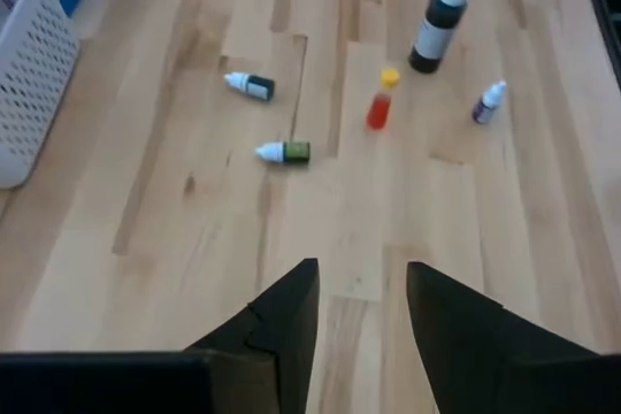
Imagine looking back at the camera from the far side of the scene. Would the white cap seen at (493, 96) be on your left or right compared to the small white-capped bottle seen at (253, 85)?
left
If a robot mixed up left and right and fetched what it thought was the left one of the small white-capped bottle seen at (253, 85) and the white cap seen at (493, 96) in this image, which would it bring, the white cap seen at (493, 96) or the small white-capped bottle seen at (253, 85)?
the white cap
